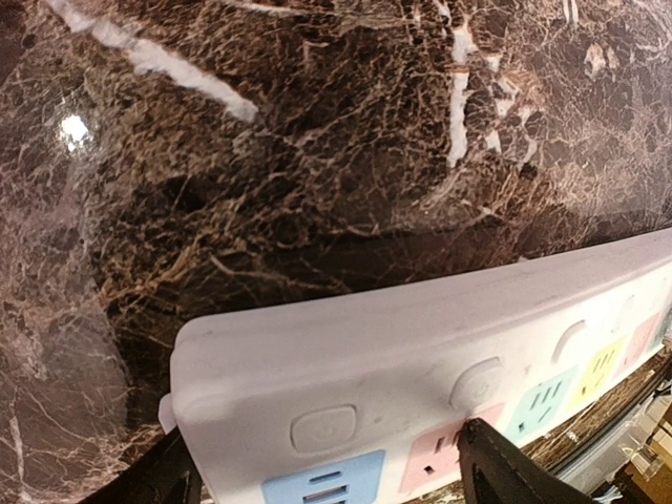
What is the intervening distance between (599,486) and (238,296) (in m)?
0.969

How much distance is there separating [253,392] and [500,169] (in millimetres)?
90

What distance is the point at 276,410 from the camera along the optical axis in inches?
2.65

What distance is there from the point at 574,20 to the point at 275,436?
154 millimetres

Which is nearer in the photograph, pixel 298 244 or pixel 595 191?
pixel 298 244

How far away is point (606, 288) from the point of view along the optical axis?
9.5 centimetres

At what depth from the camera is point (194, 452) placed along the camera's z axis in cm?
6.7

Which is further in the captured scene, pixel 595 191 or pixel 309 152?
pixel 595 191

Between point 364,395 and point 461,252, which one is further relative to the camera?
point 461,252

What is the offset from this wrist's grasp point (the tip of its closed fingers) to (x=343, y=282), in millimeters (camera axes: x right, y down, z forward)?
(2, -46, 4)

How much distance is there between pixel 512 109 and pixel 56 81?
118 mm

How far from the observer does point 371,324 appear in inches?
3.14

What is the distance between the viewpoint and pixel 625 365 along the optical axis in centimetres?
13.5

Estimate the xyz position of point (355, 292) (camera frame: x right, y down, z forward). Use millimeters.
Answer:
(8, 11, 99)

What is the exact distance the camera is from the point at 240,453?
70 millimetres

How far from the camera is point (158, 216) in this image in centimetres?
7.4

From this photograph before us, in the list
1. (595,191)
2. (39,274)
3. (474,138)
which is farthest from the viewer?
(595,191)

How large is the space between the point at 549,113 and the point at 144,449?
175mm

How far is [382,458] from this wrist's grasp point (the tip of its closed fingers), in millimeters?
14

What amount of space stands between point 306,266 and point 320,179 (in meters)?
0.022

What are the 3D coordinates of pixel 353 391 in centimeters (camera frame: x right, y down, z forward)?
(0.5, 2.9, 7.1)

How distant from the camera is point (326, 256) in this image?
91 mm

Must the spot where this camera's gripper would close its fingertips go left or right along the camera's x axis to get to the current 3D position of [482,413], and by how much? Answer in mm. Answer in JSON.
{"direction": "right", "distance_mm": 43}

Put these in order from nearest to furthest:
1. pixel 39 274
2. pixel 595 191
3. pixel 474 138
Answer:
pixel 39 274
pixel 474 138
pixel 595 191

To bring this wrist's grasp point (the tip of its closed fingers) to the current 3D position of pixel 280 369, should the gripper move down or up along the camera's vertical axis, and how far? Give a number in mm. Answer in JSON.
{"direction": "up", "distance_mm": 31}

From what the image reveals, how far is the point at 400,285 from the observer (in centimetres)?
10.3

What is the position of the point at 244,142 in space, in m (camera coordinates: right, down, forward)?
(-0.018, -0.024, 0.074)
